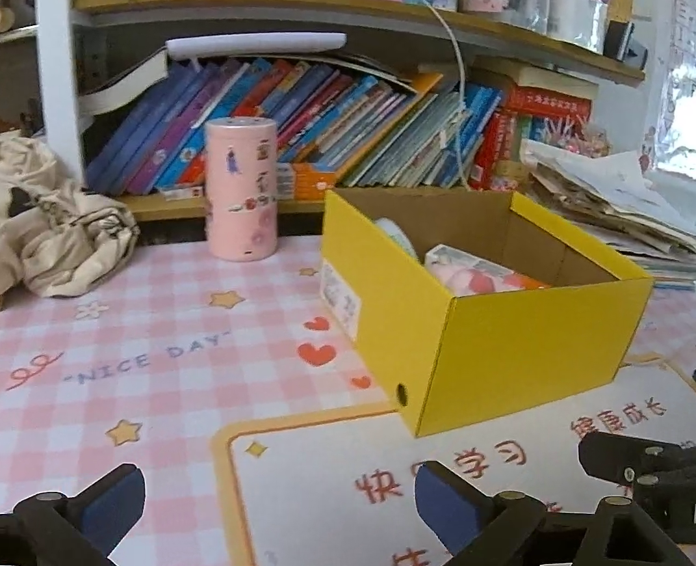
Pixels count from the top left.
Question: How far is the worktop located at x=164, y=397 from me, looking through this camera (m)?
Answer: 0.351

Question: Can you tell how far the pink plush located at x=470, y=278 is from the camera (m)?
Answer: 0.422

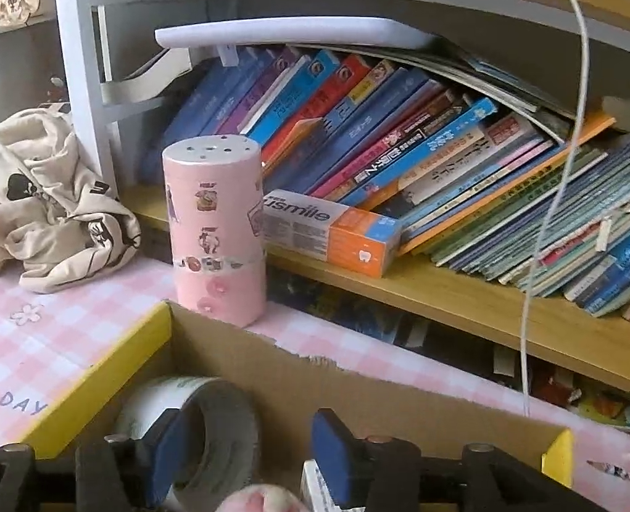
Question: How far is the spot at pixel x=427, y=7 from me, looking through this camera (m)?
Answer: 0.426

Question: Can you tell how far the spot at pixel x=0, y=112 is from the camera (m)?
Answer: 0.715

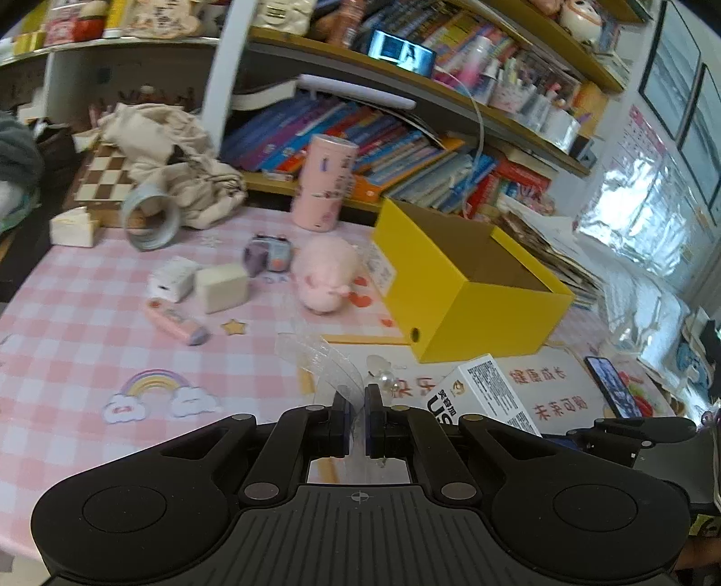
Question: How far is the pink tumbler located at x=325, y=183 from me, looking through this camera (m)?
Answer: 0.535

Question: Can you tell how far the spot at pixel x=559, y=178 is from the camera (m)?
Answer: 0.831

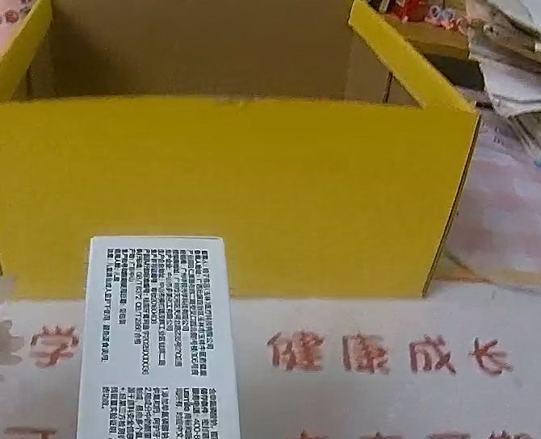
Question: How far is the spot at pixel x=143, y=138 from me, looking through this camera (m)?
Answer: 0.268

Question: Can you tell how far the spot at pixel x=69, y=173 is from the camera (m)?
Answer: 0.271

